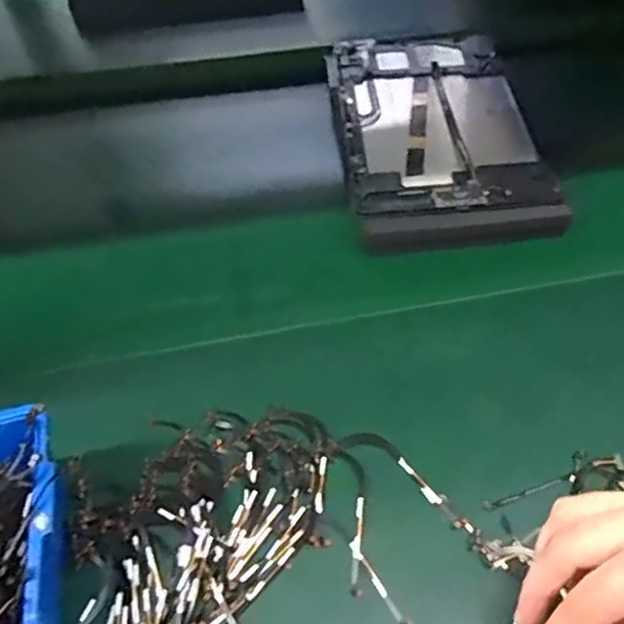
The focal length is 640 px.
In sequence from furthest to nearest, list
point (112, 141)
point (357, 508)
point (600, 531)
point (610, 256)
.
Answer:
point (112, 141) → point (610, 256) → point (357, 508) → point (600, 531)

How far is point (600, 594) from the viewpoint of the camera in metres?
0.23

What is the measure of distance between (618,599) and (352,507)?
151 mm

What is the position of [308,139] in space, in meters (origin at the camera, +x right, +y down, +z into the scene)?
(-0.001, -0.168, 0.641)

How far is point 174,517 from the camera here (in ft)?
1.15

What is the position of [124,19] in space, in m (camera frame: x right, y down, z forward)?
(-0.201, -0.317, 0.740)

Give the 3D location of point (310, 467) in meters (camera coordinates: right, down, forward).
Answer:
(0.000, 0.089, 0.362)

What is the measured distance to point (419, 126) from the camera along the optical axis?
1.766 feet

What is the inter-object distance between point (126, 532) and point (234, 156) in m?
0.40

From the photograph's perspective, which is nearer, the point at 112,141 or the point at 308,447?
the point at 308,447

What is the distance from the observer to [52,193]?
0.60 meters

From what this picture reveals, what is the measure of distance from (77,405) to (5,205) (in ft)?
0.86

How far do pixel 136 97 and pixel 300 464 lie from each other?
42.4 cm

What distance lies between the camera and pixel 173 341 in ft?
1.44

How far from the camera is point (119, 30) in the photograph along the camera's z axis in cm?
74.4

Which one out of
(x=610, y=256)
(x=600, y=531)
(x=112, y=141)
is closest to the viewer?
(x=600, y=531)

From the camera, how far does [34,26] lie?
31.17 inches

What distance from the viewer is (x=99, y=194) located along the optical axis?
0.61 meters

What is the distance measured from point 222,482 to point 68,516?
0.270ft

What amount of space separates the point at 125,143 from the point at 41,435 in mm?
382

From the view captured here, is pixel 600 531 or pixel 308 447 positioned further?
pixel 308 447

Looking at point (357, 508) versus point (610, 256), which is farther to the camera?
point (610, 256)

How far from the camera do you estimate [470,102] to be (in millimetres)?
543
